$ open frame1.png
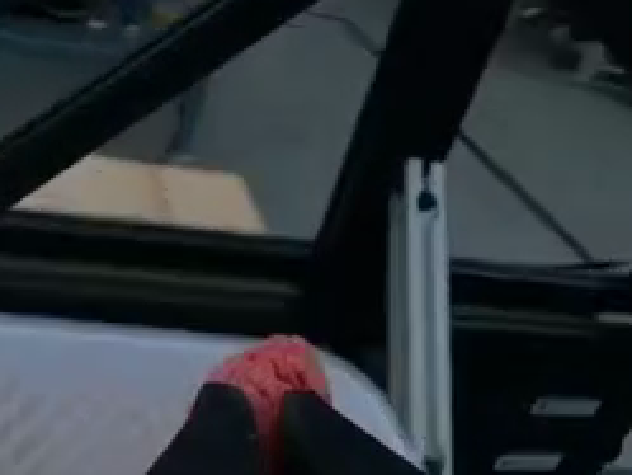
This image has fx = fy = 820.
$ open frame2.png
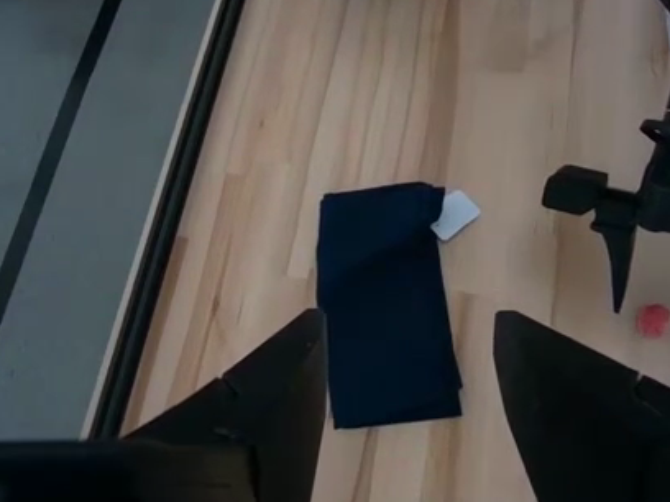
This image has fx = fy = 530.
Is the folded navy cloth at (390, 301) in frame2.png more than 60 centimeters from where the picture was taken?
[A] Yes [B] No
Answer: [B]
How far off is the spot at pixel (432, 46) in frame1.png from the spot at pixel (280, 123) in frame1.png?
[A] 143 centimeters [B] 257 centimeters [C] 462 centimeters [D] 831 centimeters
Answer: [B]
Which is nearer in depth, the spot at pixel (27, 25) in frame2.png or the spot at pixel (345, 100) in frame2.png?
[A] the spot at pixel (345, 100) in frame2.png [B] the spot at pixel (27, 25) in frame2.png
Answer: [A]
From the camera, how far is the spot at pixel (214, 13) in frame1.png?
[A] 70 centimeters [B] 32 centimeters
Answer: [B]
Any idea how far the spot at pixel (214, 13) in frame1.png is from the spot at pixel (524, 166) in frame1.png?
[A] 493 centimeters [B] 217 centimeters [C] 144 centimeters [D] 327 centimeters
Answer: [D]
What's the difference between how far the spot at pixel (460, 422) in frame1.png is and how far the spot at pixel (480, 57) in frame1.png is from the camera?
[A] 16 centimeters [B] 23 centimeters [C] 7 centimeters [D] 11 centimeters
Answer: [D]
